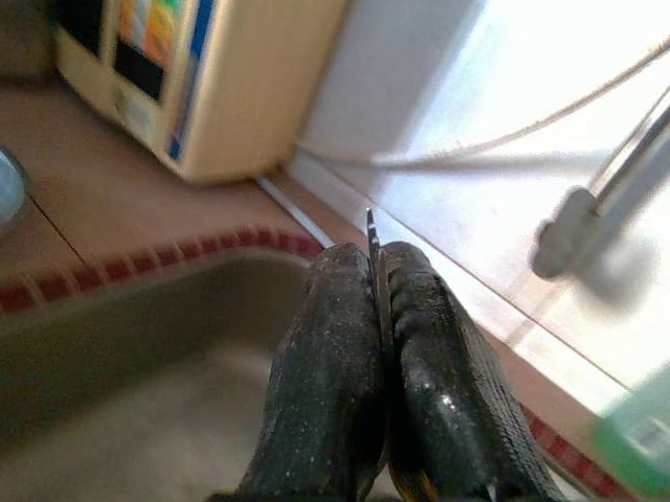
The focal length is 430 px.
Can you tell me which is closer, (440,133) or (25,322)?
(25,322)

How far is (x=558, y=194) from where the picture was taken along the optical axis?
341 mm

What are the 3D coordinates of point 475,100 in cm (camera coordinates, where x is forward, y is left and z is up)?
(36.3, -12.4, 12.6)

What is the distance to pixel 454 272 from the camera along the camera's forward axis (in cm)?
40.7

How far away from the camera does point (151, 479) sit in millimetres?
326

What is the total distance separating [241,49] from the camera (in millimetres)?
320

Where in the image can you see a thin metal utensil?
(371, 234)

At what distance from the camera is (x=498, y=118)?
0.355 m

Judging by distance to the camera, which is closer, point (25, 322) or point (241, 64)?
point (25, 322)

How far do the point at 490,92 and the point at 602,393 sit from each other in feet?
0.906

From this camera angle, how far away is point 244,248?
373mm

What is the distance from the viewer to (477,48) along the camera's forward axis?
355 mm

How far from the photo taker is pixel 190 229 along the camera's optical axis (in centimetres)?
34.2

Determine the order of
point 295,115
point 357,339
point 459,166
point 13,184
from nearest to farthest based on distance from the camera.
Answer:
point 357,339 < point 13,184 < point 459,166 < point 295,115

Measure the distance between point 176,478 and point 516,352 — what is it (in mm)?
314

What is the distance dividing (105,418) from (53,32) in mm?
355

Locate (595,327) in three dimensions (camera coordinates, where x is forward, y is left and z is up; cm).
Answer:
(35.3, -22.2, -7.0)

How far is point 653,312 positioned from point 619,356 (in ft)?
0.153
